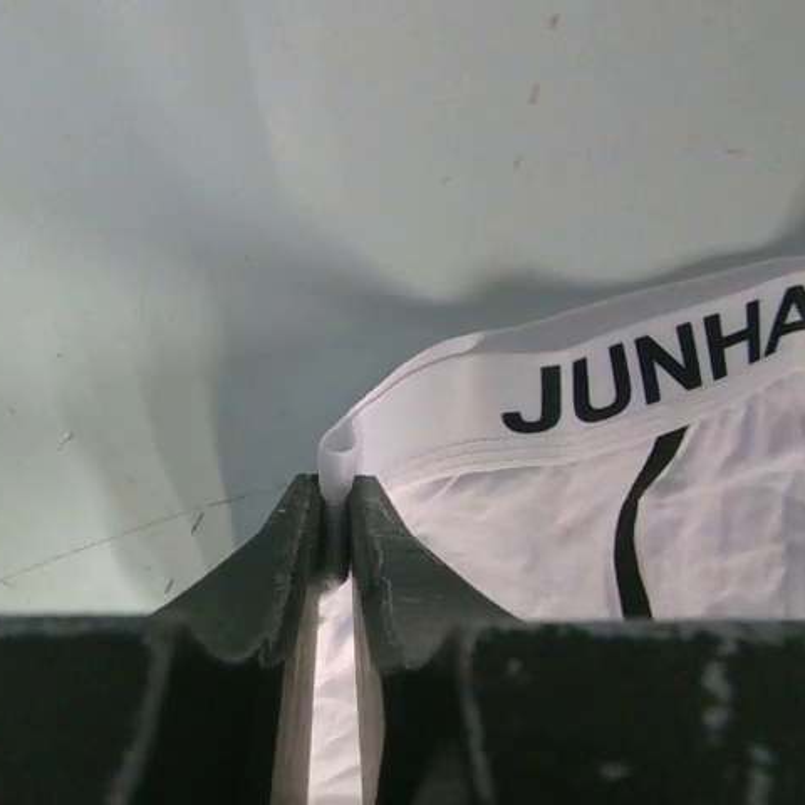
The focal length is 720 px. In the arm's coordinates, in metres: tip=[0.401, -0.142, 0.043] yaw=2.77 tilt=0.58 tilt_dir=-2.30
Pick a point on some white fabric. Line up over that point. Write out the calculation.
White fabric: pixel (780, 507)
Going straight down, the gripper lands at: (307, 438)
Gap right in the image ≈ 0.145 m
Gap up in the image ≈ -0.035 m
Image right, in the arm's axes = (cos(yaw), sin(yaw)) = (cos(2.77), sin(2.77)) = (-0.932, 0.363)
Image up, in the arm's axes = (-sin(yaw), cos(yaw)) = (-0.363, -0.932)
Move = gap right * image right + gap up * image up = 0.145 * (-0.932, 0.363) + (-0.035) * (-0.363, -0.932) = (-0.122, 0.085) m
New position = tip + move = (0.401, -0.142) + (-0.122, 0.085) = (0.279, -0.057) m
Distance to move = sqrt((-0.122)^2 + 0.085^2) = 0.149 m
Lined up to begin with (within 0.02 m)? 0.149 >= 0.02, so no
